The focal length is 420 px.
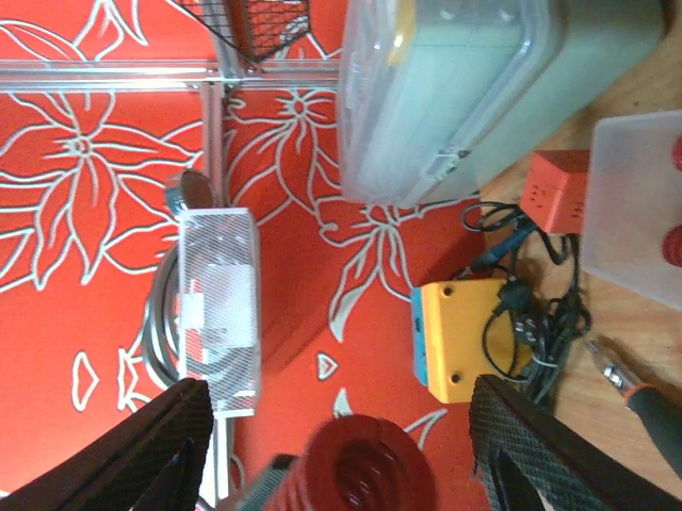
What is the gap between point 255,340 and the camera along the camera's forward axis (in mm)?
505

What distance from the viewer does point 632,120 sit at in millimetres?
262

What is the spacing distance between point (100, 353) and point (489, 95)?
63.5 cm

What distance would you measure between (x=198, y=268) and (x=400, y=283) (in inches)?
12.93

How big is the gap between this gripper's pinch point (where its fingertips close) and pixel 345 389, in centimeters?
58.6

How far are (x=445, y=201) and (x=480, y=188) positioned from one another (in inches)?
2.84

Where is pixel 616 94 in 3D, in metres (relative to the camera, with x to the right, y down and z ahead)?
(0.245, -0.140, 0.360)

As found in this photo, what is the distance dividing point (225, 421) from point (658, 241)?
1.860 feet

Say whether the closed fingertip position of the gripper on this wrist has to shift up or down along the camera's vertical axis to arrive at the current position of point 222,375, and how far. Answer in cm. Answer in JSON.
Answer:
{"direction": "down", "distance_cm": 11.1}

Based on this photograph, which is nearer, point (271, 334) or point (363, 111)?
point (363, 111)

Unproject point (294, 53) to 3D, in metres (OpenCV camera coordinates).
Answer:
(-0.070, -0.326, 0.672)

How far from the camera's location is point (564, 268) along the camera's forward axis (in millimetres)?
443

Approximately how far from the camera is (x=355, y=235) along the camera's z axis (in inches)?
26.98

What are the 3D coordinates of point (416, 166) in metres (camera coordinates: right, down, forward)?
(0.096, -0.106, 0.507)

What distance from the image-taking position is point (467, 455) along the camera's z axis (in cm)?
64.6

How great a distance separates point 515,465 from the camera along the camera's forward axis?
7.7 centimetres

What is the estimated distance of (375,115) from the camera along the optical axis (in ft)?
1.298

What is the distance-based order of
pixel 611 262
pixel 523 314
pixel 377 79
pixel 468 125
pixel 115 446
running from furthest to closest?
pixel 523 314 > pixel 468 125 > pixel 377 79 > pixel 611 262 > pixel 115 446

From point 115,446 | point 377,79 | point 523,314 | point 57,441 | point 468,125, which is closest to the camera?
point 115,446

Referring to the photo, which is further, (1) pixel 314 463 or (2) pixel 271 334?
(2) pixel 271 334

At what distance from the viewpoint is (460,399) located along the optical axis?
0.495 metres

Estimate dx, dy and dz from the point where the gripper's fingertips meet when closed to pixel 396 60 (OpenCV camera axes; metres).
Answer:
(0.044, -0.180, 0.219)

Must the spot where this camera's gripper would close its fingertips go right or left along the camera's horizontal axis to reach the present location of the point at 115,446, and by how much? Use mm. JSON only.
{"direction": "left", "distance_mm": 35}

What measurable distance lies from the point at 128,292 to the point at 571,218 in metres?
0.611

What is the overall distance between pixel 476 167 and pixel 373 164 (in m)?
0.132

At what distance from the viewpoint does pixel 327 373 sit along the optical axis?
654mm

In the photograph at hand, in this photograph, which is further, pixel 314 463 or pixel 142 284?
pixel 142 284
